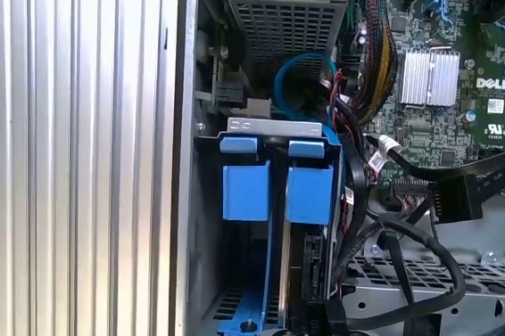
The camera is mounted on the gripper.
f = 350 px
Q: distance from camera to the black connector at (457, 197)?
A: 107 mm
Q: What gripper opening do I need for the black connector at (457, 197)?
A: 14 mm
